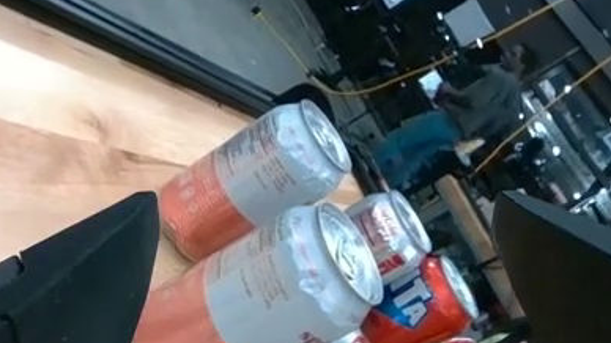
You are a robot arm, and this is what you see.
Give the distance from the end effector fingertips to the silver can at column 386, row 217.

27.9 centimetres

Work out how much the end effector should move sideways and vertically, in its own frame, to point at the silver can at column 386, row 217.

6.7 centimetres to the right, 13.6 centimetres down

